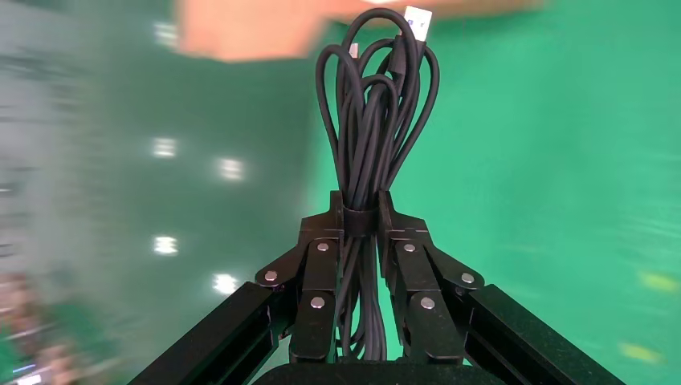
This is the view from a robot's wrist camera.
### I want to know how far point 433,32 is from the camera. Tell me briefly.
33 cm from the camera.

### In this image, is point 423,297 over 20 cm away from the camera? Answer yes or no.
no

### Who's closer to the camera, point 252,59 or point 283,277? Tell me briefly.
It looks like point 283,277 is nearer.

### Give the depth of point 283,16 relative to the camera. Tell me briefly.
37 cm, roughly.

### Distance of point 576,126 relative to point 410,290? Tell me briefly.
Somewhere around 25 cm.

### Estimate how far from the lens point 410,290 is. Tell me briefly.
10 cm, roughly.

